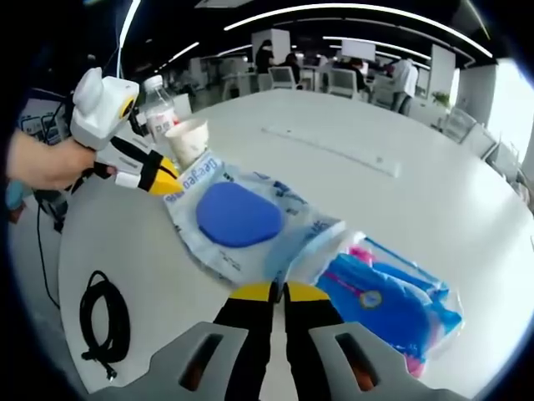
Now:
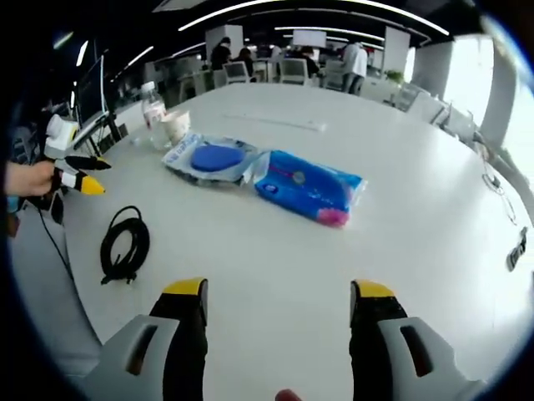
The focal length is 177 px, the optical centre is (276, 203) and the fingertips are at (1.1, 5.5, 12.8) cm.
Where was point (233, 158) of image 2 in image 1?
[264, 225]
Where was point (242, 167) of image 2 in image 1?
[279, 254]
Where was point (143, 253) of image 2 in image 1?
[124, 345]
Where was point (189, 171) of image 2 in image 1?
[190, 238]
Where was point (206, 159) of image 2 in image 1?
[219, 218]
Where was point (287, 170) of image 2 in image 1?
[355, 284]
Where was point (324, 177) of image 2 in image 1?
[411, 305]
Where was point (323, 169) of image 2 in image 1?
[411, 291]
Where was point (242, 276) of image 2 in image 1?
out of view
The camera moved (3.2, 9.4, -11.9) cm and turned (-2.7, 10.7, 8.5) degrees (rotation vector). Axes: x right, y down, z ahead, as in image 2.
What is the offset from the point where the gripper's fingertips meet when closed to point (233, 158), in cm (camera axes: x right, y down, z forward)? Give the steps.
In image 1: (264, 225)
Lens distortion: small
Without the rotation = (264, 225) rotated by (2.7, -10.7, -8.5) degrees = (233, 221)
Parallax in y = 221 − 158 = 63 px
Pixels from centre = 221 − 203 = 18 px
Depth = (focal length × move down − pixels from centre × move ahead) ÷ parallax = (177 × 9.4 − 18 × (-11.9)) ÷ 63 = (1663.8 − (-214.2)) ÷ 63 = 1878 ÷ 63 = 29.8 cm
Right of the camera ≈ -7.6 cm
Down from the camera ≈ -8.0 cm
From the fingertips = (right, down, depth) − fingertips = (-7.6, -8.0, 29.8) − (1.1, 5.5, 12.8) = (-8.7, -13.5, 17.0) cm
Would the fingertips close on that exact spot? no
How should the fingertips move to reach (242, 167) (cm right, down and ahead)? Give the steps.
In image 1: (279, 254)
Lens distortion: small
Without the rotation = (279, 254) rotated by (2.7, -10.7, -8.5) degrees = (253, 247)
Parallax in y = 247 − 167 = 80 px
Pixels from centre = 247 − 203 = 44 px
Depth = (focal length × move down − pixels from centre × move ahead) ÷ parallax = (177 × 9.4 − 44 × (-11.9)) ÷ 80 = (1663.8 − (-523.6)) ÷ 80 = 2187.4 ÷ 80 = 27.3 cm
Right of the camera ≈ -5.4 cm
Down from the camera ≈ -5.8 cm
From the fingertips = (right, down, depth) − fingertips = (-5.4, -5.8, 27.3) − (1.1, 5.5, 12.8) = (-6.5, -11.3, 14.5) cm
Would the fingertips close on that exact spot? no
